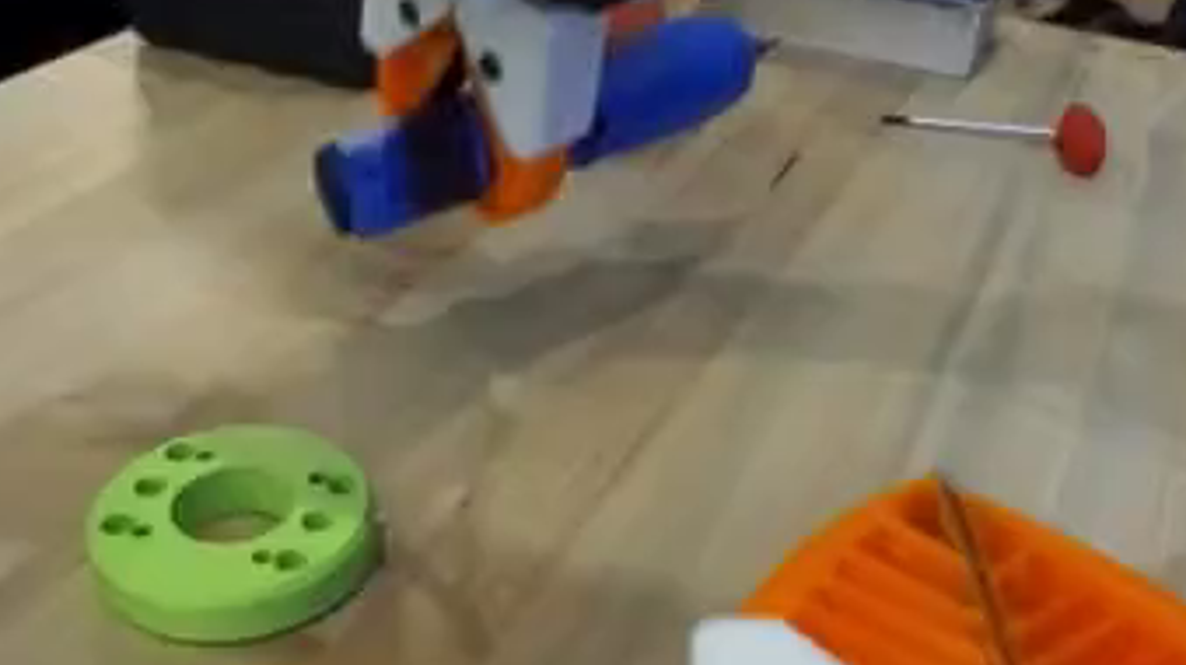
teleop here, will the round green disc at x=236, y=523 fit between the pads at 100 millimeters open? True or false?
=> true
